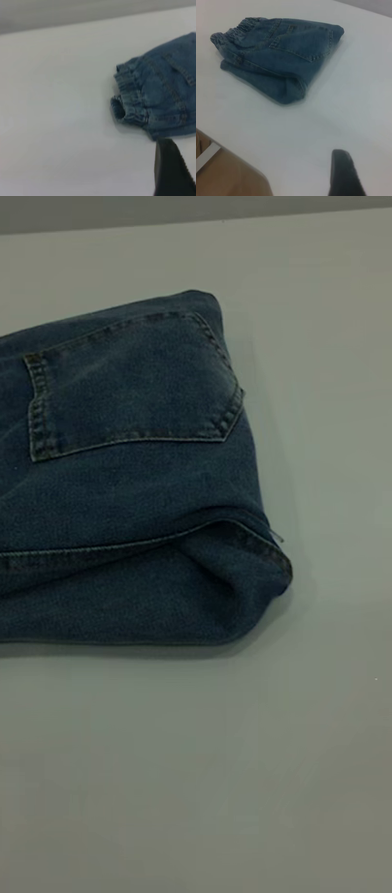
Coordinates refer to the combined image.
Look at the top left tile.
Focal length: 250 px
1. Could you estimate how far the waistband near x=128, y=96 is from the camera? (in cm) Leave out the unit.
54.2
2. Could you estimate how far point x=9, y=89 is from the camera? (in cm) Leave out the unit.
60.0
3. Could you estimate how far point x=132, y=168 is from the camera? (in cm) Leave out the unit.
47.0
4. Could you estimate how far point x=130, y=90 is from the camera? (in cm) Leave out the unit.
54.5
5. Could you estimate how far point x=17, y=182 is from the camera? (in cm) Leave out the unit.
46.7
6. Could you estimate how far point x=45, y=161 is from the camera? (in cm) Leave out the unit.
48.8
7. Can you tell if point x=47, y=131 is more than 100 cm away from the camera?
No
